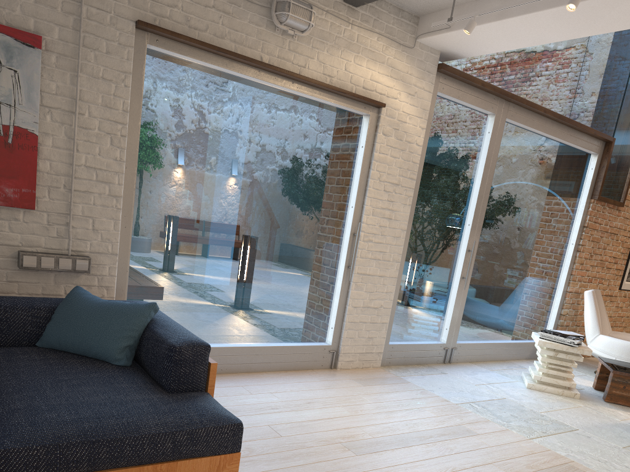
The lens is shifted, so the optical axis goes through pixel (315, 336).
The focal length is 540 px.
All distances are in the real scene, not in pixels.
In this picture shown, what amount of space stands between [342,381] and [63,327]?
237cm

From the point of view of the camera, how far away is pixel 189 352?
2636 millimetres

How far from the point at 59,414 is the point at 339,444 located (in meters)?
1.70

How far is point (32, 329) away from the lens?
2.94 meters

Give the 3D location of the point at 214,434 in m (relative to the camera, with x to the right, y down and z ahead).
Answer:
(-0.44, 0.43, 2.35)

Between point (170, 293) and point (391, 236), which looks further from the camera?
point (391, 236)

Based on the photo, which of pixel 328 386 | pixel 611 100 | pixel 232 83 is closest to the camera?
pixel 232 83

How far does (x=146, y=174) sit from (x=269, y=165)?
3.11 feet

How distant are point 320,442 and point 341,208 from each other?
217 cm

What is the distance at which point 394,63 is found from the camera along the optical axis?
14.3 feet

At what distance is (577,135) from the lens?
607cm

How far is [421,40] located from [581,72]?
344 cm

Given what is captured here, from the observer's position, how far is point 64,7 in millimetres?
3022

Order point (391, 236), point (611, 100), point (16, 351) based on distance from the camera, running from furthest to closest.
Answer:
point (611, 100)
point (391, 236)
point (16, 351)

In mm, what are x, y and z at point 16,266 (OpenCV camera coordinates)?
(-1799, -420, 3237)

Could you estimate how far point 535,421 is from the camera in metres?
4.36

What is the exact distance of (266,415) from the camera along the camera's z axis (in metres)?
3.58

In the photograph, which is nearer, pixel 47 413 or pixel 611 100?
pixel 47 413

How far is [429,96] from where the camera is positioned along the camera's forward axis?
184 inches

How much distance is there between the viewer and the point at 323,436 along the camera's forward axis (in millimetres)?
3396

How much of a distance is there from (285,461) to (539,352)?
3.40m

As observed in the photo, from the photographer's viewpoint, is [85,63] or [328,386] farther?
[328,386]

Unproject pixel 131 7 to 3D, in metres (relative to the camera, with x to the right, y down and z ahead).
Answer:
(-1.10, -1.97, 3.21)
